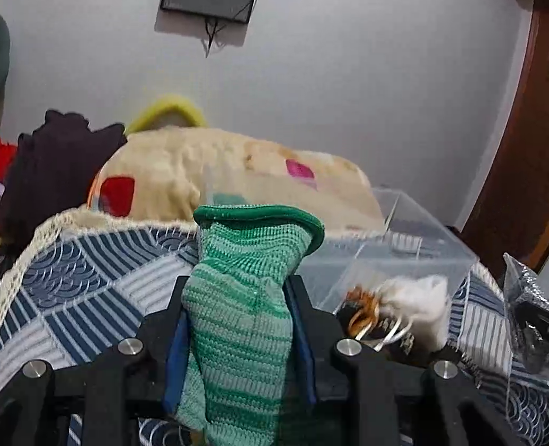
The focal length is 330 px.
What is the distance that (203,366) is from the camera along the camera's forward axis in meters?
0.091

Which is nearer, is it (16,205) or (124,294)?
(124,294)

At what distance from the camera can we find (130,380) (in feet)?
0.218

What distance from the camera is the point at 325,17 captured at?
133.6 centimetres

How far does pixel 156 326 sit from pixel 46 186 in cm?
63.0

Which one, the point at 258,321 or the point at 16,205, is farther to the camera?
the point at 16,205

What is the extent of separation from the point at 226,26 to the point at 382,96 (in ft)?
2.972

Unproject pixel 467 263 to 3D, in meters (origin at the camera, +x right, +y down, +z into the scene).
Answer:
(0.185, 0.041, 0.271)

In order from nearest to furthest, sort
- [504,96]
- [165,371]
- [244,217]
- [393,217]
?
[165,371], [244,217], [393,217], [504,96]

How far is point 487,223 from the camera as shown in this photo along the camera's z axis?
200.4cm

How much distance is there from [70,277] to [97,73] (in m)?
1.379

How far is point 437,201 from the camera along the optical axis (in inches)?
84.18

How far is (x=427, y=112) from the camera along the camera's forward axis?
5.697 feet

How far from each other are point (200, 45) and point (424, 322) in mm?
1467

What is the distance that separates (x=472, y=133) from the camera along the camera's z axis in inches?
74.88

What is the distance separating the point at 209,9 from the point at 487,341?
143.5cm

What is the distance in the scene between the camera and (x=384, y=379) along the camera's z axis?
0.220 ft

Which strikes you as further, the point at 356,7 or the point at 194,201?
the point at 356,7

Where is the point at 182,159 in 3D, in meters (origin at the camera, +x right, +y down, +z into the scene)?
(-0.203, -0.139, 0.688)

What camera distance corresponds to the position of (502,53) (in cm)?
163.0

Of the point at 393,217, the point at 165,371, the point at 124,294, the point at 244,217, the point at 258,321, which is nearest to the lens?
the point at 165,371

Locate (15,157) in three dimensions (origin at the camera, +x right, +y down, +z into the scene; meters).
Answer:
(-0.655, -0.159, 0.624)

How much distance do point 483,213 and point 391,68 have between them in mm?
1287
